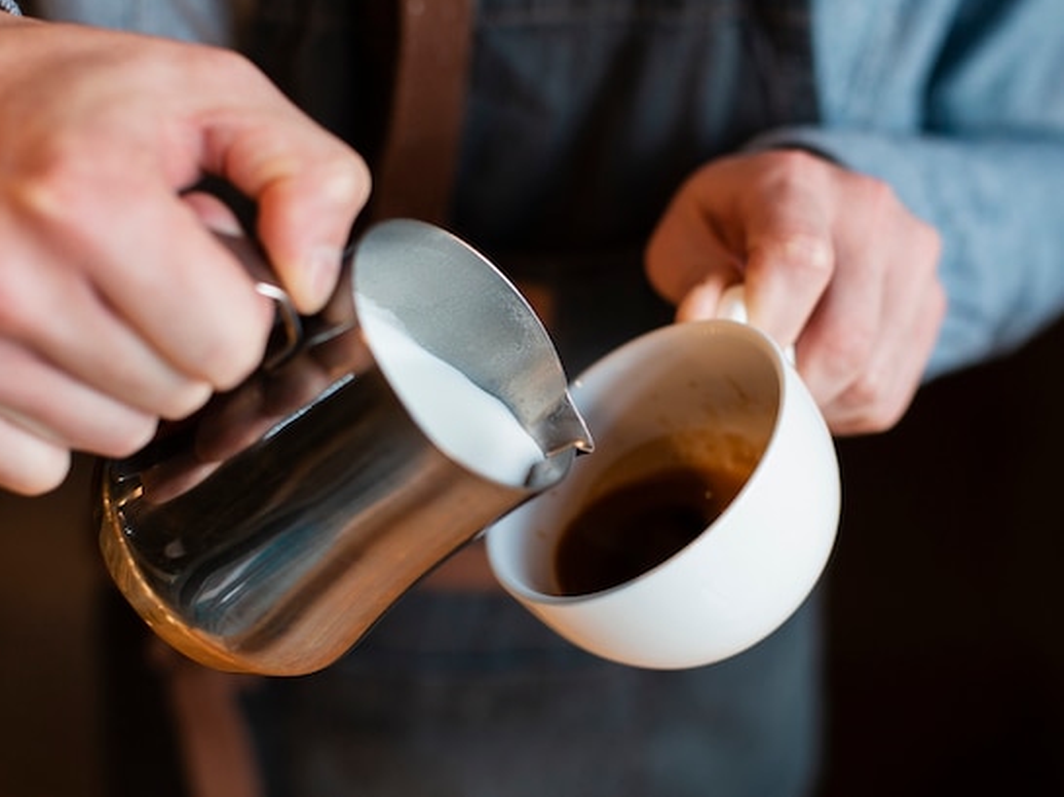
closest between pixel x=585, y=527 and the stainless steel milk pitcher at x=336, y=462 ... the stainless steel milk pitcher at x=336, y=462
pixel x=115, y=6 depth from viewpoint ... 60.2 cm
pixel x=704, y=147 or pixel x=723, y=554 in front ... pixel x=723, y=554
